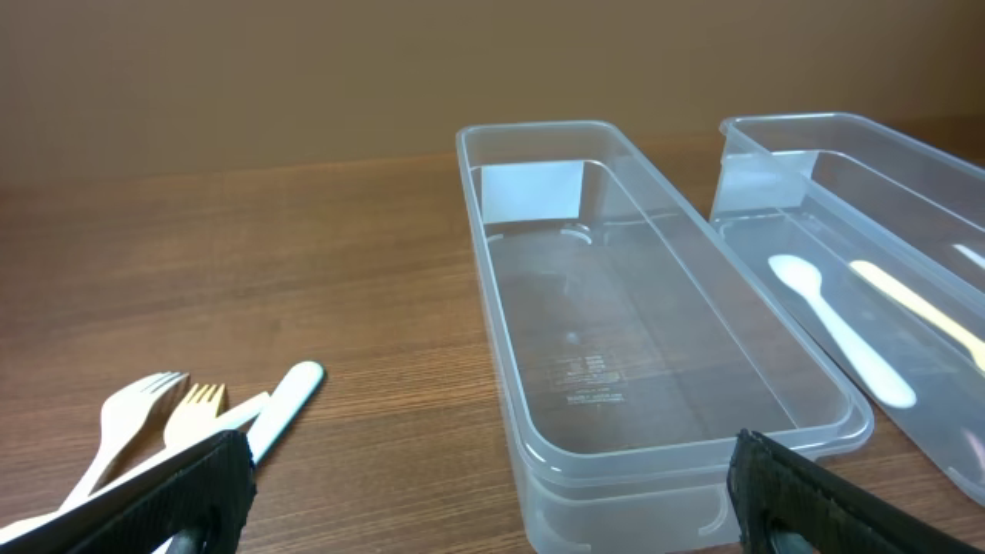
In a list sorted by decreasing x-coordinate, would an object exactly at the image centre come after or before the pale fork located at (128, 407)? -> before
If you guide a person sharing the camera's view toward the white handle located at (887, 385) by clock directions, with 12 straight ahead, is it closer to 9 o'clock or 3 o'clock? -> 3 o'clock
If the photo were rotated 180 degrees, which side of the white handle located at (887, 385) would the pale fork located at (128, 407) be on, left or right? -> right
